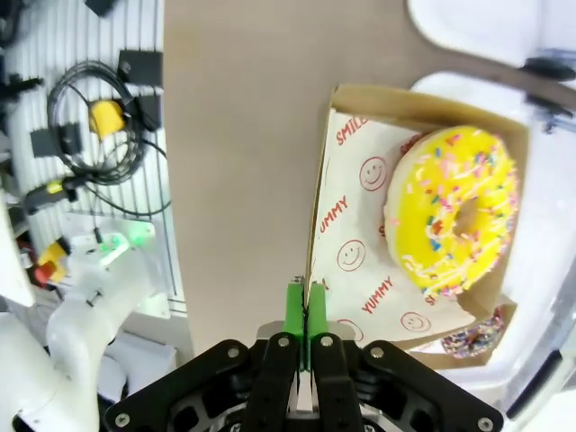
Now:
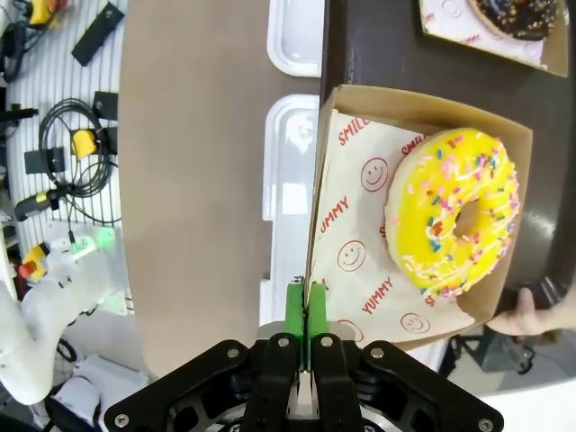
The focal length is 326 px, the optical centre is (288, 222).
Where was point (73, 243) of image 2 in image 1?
[100, 243]
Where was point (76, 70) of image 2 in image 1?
[91, 24]
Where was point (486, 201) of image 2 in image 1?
moved
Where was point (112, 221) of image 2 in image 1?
[149, 214]
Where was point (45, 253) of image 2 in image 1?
[65, 252]
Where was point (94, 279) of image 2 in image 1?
[131, 286]
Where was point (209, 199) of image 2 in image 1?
[304, 204]
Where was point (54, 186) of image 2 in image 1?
[71, 173]
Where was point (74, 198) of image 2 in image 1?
[97, 186]
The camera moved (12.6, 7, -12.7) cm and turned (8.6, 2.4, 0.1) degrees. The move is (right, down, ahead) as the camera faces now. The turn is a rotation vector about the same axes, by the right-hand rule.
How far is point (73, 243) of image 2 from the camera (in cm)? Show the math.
Match in image 1: (100, 243)
Lens distortion: too large to triangulate
Estimated depth ≈ 65.2 cm
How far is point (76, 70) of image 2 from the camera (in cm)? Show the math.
Match in image 1: (91, 24)
Lens distortion: too large to triangulate
Estimated depth ≈ 58.6 cm
